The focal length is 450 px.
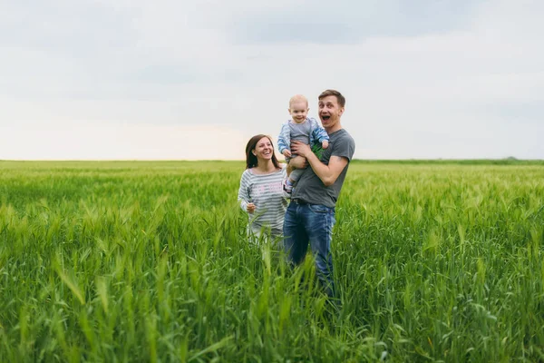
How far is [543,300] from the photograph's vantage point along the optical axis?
10.0 feet

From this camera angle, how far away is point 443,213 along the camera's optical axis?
5.32 m

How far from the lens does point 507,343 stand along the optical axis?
101 inches

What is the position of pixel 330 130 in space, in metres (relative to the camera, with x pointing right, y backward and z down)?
(0.46, -3.47, -0.40)

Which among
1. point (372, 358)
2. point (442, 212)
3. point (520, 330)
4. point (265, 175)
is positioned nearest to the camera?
point (372, 358)

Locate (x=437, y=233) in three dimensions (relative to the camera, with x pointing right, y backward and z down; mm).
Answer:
(1628, -4387, 513)

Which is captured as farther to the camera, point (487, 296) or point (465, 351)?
point (487, 296)

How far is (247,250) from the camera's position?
347cm

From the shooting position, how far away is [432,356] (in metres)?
2.51

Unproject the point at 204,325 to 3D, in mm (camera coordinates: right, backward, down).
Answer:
(-322, -2123, 684)

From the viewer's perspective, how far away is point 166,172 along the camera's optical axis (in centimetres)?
1762

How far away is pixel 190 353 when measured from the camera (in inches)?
75.7

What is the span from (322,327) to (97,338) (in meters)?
1.70

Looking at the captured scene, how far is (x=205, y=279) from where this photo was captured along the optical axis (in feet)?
7.45

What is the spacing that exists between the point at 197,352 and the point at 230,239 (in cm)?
174

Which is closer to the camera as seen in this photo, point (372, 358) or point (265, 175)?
point (372, 358)

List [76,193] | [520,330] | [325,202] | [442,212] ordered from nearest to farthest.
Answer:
[520,330] < [325,202] < [442,212] < [76,193]

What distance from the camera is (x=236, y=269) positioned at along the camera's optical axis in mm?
3062

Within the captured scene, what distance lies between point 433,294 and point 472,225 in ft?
6.71

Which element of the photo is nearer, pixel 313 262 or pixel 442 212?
pixel 313 262

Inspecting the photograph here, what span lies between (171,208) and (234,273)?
2.89m

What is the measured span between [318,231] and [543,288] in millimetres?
1576

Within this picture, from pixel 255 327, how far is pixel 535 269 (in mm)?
2825
